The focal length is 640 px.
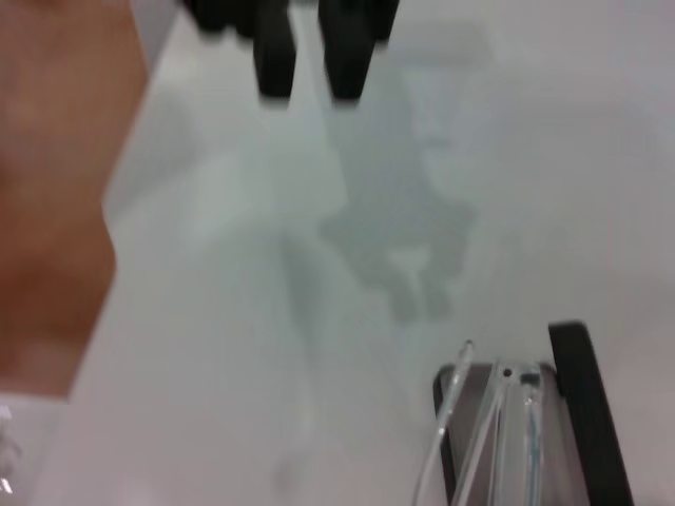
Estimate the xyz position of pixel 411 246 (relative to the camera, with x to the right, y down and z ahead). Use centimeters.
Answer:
(4.3, -0.5, 40.6)

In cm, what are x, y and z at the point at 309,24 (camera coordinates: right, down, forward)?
(-2.8, -18.1, 50.5)

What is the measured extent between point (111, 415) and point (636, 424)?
285 mm

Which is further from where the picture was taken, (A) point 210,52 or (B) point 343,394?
(A) point 210,52

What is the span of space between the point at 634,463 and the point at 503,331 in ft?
0.315

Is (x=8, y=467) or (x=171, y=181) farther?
(x=171, y=181)

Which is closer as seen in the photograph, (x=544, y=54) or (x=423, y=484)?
(x=423, y=484)

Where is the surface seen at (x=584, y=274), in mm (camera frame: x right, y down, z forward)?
(152, 13, 406)

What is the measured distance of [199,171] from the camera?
1.376ft

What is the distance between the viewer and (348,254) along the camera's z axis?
1.307ft

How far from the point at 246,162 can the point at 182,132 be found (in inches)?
1.95

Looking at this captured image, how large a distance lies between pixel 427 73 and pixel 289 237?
0.609 feet

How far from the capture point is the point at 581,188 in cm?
44.5

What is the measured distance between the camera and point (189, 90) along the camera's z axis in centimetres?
45.6

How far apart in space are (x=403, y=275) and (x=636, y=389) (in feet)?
0.484

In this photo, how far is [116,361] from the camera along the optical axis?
352mm

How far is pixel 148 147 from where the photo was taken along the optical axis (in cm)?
42.5

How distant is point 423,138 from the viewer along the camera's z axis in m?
0.456

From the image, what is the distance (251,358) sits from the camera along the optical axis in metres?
0.359

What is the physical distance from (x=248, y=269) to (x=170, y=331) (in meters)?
0.058

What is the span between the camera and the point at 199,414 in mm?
341
